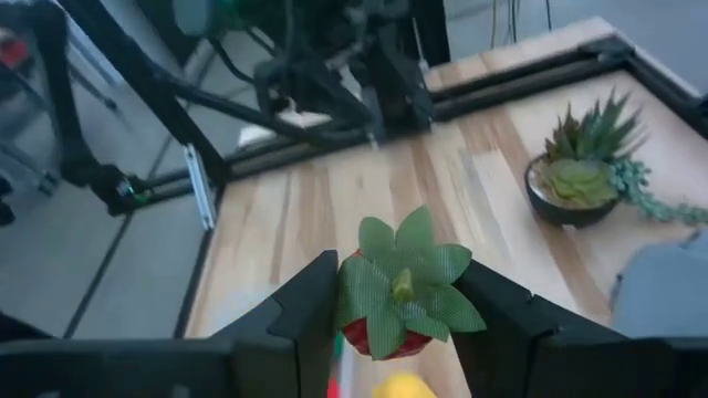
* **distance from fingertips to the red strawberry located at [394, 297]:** 25 mm
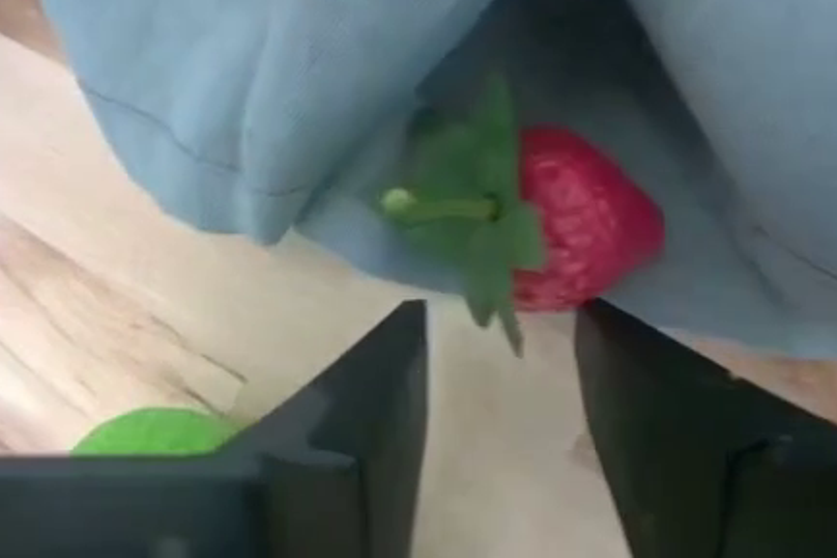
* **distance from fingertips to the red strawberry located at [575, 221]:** 25 mm
